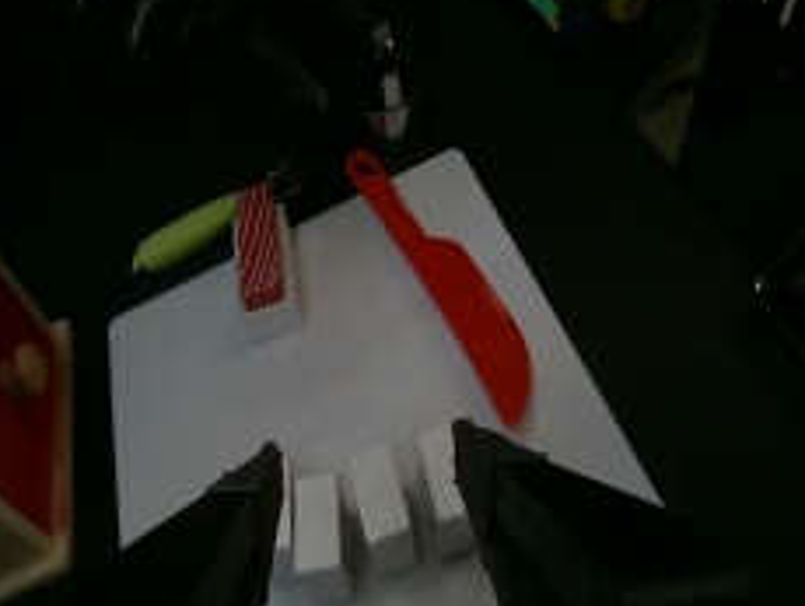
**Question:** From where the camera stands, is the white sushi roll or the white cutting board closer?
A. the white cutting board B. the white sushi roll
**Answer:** B

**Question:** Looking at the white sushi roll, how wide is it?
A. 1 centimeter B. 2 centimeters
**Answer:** B

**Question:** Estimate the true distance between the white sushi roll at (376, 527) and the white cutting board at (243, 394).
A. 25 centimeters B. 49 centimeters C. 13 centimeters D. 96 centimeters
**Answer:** C

